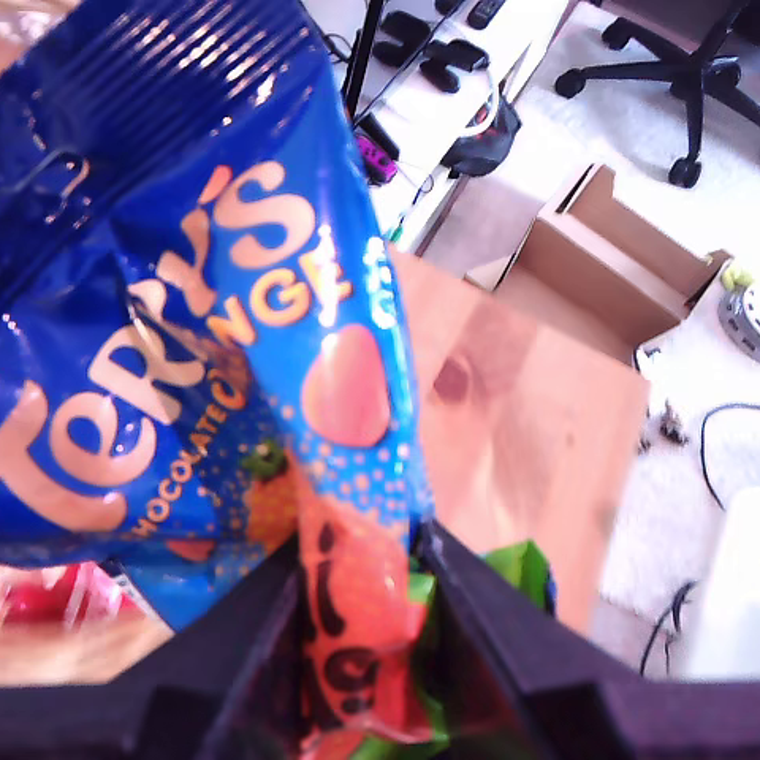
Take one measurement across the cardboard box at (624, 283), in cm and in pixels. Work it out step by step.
Actual size ≈ 32.7 cm
Endpoints: (535, 218), (677, 322)
Size in pixels = √((677 - 535)² + (322 - 218)²) = 176 px
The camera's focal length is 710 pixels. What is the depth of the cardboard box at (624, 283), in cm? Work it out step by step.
Distance from the camera = focal length × actual size / size in pixels = 710 × 32.7 / 176 = 131.9 cm
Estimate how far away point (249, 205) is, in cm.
10.1
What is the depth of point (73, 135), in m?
0.129
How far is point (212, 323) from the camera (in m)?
0.102
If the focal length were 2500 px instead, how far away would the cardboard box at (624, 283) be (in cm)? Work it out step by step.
Distance from the camera = focal length × actual size / size in pixels = 2500 × 32.7 / 176 = 464.5 cm
